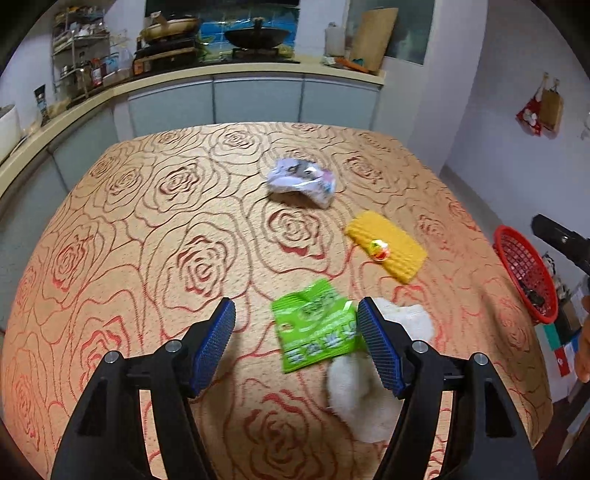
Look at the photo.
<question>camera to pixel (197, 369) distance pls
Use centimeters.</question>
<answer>approx. 6.7 cm</answer>
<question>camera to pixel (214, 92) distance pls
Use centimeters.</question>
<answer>approx. 69.9 cm</answer>
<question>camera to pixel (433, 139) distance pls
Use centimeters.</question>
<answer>approx. 80.3 cm</answer>
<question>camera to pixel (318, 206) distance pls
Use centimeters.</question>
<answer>approx. 24.4 cm</answer>
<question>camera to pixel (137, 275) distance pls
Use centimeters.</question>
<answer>approx. 16.4 cm</answer>
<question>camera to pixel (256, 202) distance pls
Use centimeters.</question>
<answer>approx. 23.9 cm</answer>
